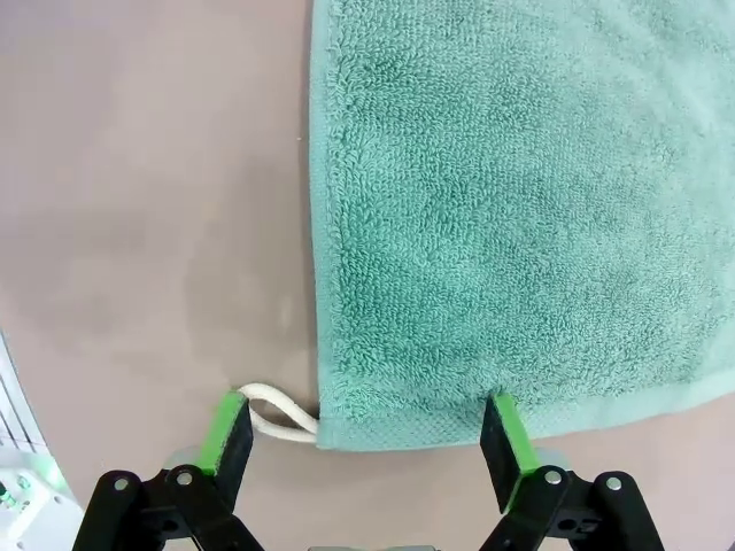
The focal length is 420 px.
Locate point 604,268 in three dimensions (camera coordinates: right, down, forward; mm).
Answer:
(85, -6, 135)

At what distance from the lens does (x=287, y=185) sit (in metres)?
0.119

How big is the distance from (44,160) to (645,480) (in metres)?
0.322

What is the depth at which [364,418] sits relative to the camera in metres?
0.147

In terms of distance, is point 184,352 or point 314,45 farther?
point 184,352

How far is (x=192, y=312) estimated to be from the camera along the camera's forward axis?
130mm

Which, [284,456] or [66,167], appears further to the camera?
[284,456]

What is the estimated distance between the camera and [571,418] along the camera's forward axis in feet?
0.515

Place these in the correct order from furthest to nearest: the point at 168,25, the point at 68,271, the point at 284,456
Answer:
the point at 284,456 > the point at 68,271 > the point at 168,25

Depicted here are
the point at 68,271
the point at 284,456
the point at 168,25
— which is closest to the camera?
the point at 168,25

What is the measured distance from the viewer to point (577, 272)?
13.5 cm

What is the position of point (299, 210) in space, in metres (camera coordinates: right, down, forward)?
(-0.021, -0.022, 0.122)

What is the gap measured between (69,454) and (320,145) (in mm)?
179

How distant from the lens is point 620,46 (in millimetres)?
108

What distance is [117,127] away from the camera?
107 millimetres

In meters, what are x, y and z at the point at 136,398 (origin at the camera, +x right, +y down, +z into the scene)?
(-0.091, 0.045, 0.139)

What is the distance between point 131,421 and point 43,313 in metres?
0.056

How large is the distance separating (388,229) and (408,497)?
4.63 inches

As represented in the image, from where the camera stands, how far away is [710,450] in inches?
7.27

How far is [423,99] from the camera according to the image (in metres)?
0.113

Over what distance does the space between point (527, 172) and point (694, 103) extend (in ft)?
0.280

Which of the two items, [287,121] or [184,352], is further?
[184,352]

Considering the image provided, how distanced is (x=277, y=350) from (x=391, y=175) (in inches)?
2.68
